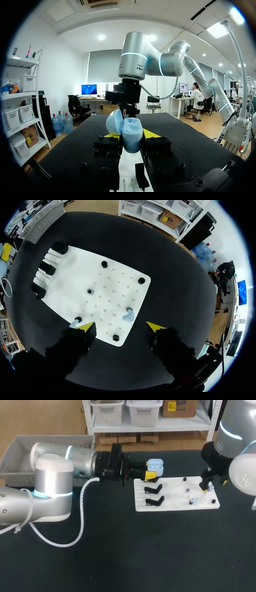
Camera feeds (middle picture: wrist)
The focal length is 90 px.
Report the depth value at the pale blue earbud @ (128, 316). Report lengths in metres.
approx. 0.124 metres
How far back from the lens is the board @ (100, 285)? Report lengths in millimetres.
approx. 159 millimetres
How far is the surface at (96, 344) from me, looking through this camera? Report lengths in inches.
approx. 5.8 inches
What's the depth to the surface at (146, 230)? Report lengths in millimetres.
approx. 196 millimetres
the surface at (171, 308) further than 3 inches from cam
yes
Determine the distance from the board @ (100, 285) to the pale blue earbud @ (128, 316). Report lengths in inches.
approx. 3.1 inches
